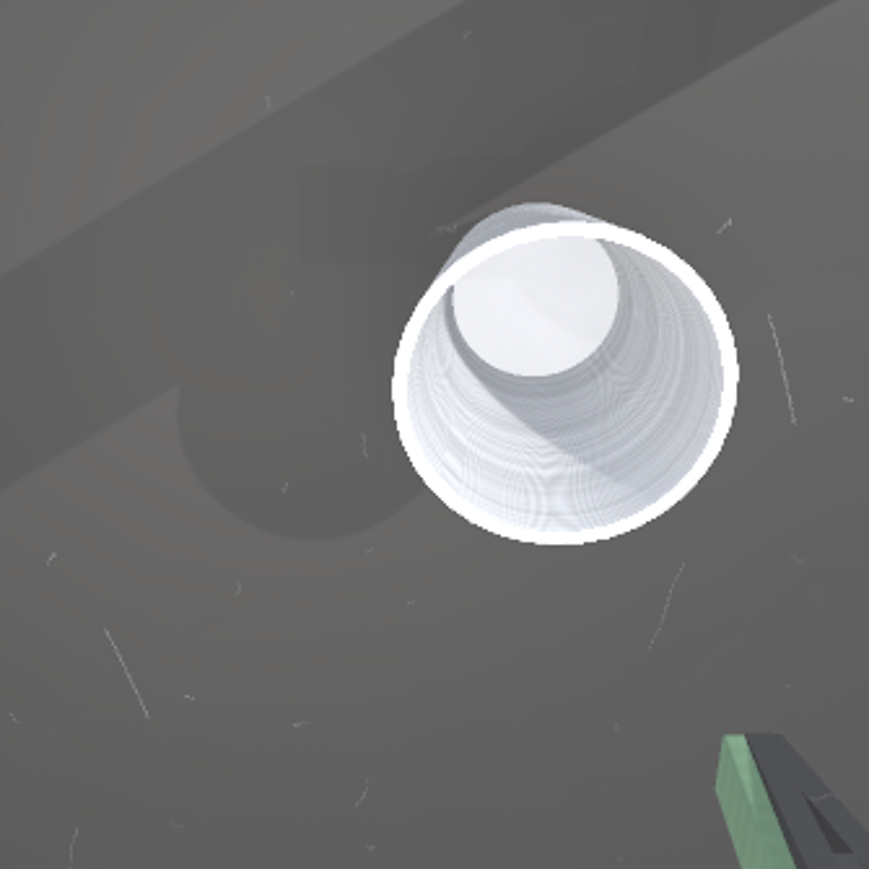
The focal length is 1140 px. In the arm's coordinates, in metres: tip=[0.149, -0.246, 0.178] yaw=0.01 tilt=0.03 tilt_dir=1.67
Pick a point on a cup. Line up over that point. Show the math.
Cup: at (564, 377)
Spot straight below the gripper: (393, 256)
Gap right in the image ≈ 0.050 m
Gap up in the image ≈ -0.032 m
Image right, in the arm's axes = (cos(yaw), sin(yaw)) = (cos(0.01), sin(0.01)) = (1.000, 0.010)
Image up, in the arm's axes = (-sin(yaw), cos(yaw)) = (-0.010, 1.000)
Move = gap right × image right + gap up × image up = 0.050 × (1.000, 0.010) + (-0.032) × (-0.010, 1.000) = (0.050, -0.032) m
Goal = tip + move = (0.149, -0.246) + (0.050, -0.032) = (0.199, -0.278) m
Distance to move = √(0.050² + (-0.032)²) = 0.059 m
Lined up already (within 0.02 m)? 0.059 ≥ 0.02, so no
